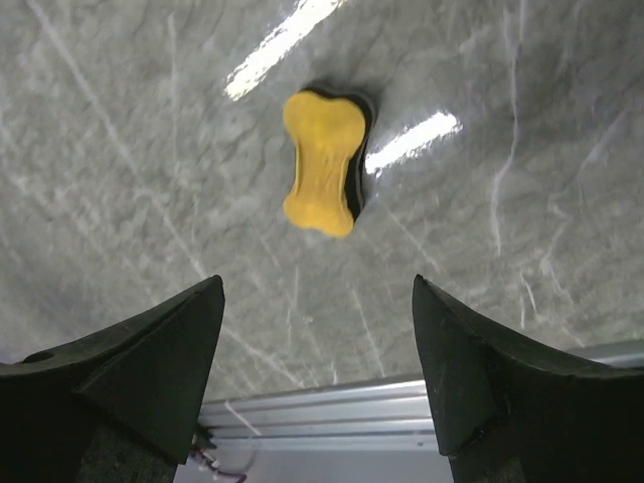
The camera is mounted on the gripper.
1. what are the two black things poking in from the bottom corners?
The gripper's fingers
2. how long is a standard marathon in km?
A standard marathon is about 42.195 km long.
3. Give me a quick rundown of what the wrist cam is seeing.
The camera looks down at a shiny grey marbled surface with light reflections on it. A small bone-shaped item with a yellow-orange top and dark base lies near the middle, between and beyond two black gripper fingers. A metallic rail or edge runs along the bottom, with a bit of what looks like wiring at lower left.
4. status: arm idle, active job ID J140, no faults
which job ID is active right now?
The active job ID is J140.
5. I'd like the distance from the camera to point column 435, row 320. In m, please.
The scene depth at point column 435, row 320 is 0.116 metres.
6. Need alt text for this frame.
A robot gripper's view of a small two-tone item on a glossy, veined grey surface.
